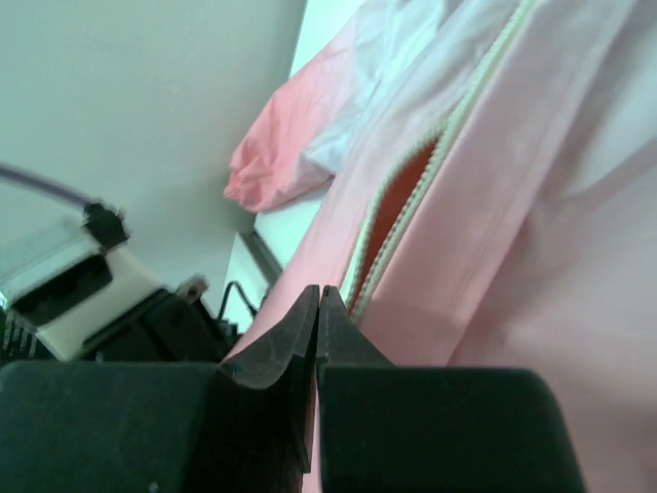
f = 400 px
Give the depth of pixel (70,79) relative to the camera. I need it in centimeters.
55.6 centimeters.
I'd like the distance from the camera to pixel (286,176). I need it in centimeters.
52.3 centimeters.
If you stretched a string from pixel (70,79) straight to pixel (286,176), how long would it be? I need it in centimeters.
34.0 centimeters.
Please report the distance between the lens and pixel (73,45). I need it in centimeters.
54.0 centimeters.
